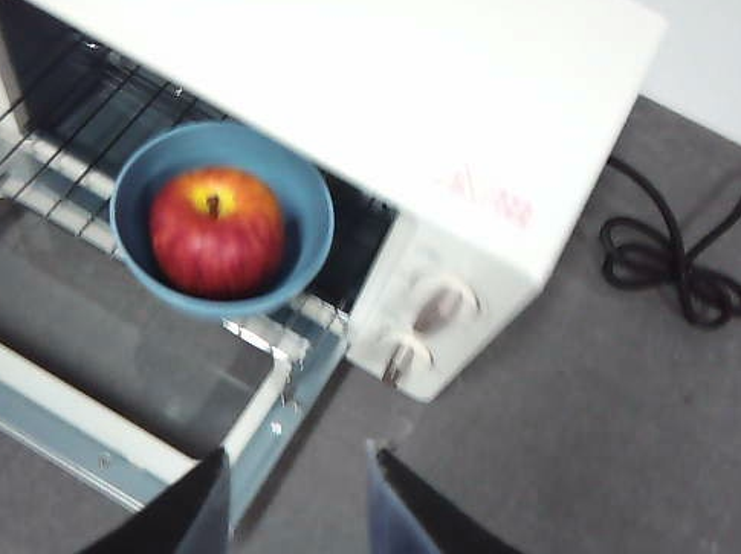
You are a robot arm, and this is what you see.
end effector tip to the apple at 219,232 distance: 234mm
end effector tip to the bowl at 312,251 distance: 250mm
